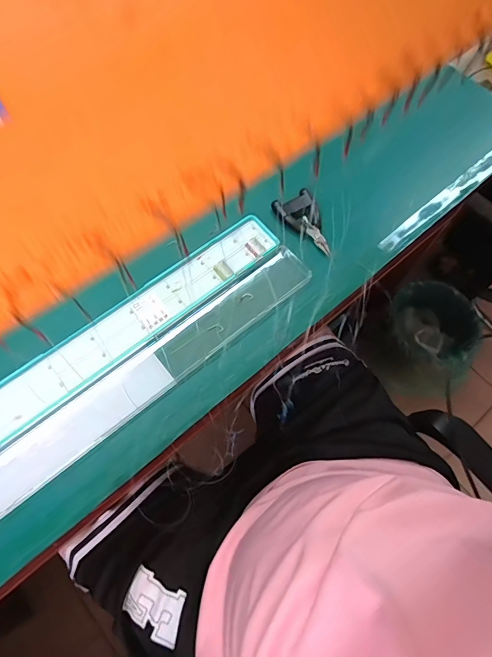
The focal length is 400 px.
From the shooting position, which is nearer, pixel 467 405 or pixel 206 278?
pixel 206 278

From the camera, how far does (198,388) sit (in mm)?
414

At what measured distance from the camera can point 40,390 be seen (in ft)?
1.35

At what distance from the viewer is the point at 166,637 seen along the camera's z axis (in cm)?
46.5

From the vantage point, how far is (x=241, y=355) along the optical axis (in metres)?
0.44

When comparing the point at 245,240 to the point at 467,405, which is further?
the point at 467,405

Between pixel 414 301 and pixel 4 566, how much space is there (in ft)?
3.47

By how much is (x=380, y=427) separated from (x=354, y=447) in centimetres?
4.5

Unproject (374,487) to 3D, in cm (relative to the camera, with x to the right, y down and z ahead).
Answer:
(11.3, 14.0, 35.4)

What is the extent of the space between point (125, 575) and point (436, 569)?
381 mm

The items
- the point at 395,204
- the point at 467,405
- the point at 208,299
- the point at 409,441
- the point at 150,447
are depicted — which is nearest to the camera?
the point at 150,447

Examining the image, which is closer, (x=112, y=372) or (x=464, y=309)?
(x=112, y=372)

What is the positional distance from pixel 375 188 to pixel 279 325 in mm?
476

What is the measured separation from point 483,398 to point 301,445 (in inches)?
39.15

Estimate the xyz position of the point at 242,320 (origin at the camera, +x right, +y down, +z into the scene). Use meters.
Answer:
(-0.004, -0.009, 0.451)

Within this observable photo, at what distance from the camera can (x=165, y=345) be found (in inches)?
17.13

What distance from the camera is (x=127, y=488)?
55.2 centimetres

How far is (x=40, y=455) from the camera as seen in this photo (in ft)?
1.27

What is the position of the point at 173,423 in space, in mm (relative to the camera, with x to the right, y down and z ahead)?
(-73, 95, 404)

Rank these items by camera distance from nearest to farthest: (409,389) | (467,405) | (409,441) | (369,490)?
(369,490)
(409,441)
(409,389)
(467,405)

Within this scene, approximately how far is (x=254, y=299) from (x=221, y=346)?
6.9 cm

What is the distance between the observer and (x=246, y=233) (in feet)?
1.62

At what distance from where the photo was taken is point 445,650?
0.687 ft
